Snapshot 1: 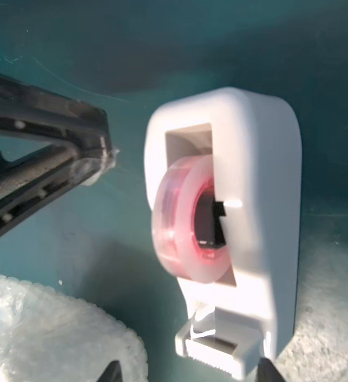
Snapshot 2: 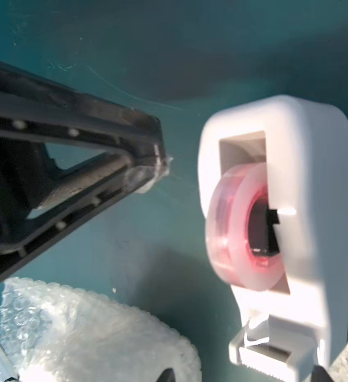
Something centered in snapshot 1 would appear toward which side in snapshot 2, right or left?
right
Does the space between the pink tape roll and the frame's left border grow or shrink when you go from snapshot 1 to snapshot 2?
grow
